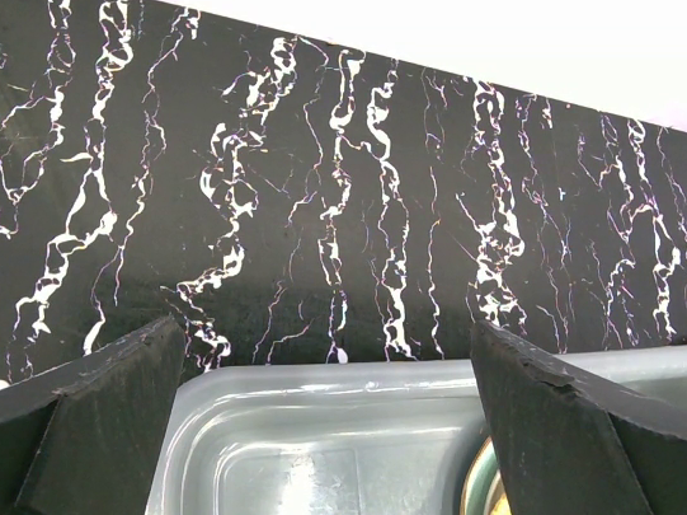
distance between point (465,412) and point (516,171) (cm) = 27.5
farther one between point (465,412) and point (348,47) = point (348,47)
depth reading for point (541,290) (cm) = 50.4
point (163,481) compared to point (516,171), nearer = point (163,481)
